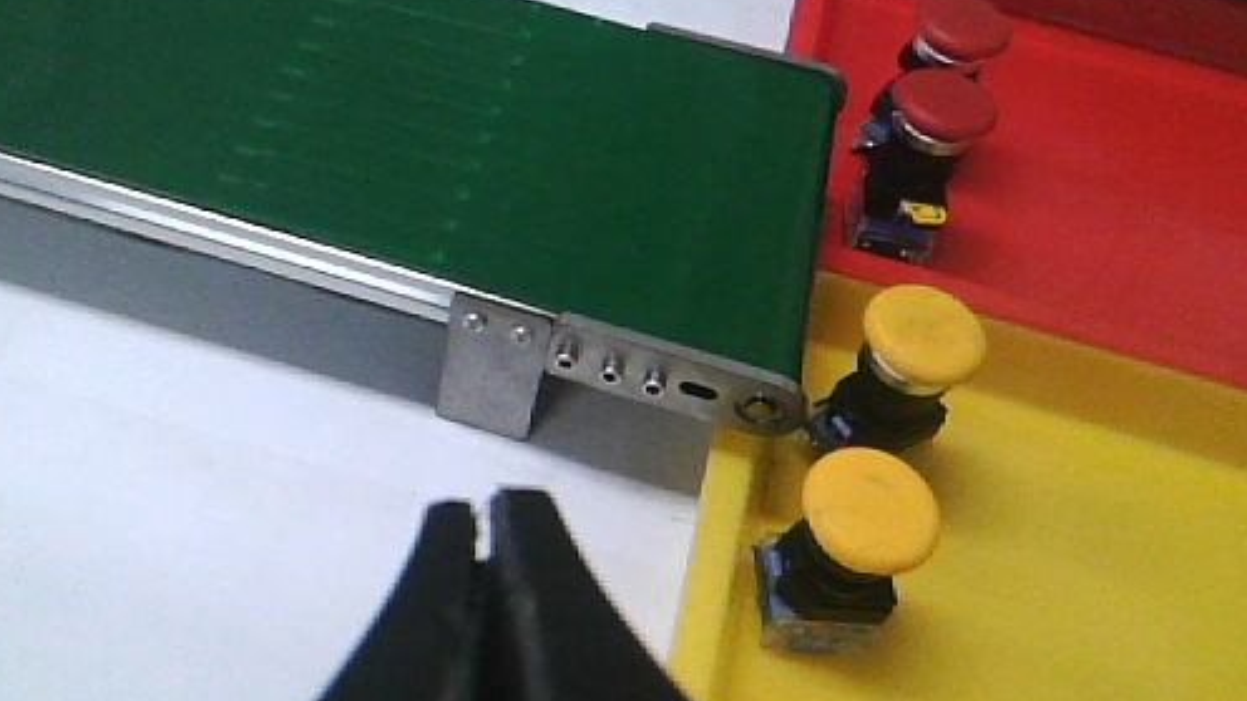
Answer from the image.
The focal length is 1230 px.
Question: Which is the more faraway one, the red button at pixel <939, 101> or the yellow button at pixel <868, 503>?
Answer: red button

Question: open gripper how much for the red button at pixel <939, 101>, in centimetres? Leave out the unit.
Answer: 3.6

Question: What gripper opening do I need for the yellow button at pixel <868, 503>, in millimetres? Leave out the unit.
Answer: 36

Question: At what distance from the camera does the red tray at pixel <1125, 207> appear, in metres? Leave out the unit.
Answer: 0.541

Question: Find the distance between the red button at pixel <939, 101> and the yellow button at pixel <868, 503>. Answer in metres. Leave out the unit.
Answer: 0.181

